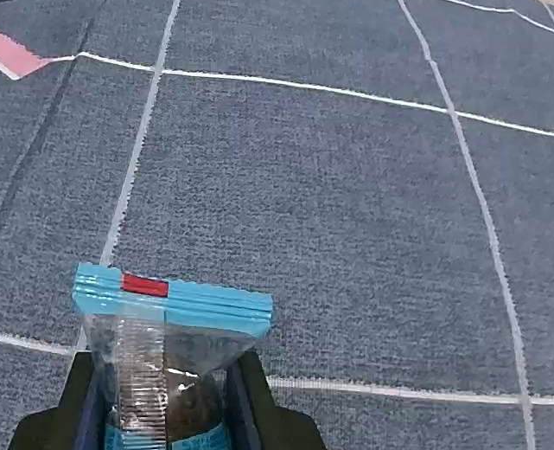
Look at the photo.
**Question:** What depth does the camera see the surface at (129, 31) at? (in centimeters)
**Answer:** 22.9 cm.

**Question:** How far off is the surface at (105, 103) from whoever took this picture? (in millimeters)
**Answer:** 193 mm.

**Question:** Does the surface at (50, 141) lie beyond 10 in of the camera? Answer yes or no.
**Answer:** No.

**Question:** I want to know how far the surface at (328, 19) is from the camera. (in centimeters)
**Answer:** 26.1 cm.

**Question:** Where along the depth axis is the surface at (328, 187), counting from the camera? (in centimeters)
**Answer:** 18.0 cm.

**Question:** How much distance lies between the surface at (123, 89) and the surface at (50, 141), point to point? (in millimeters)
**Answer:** 39 mm.

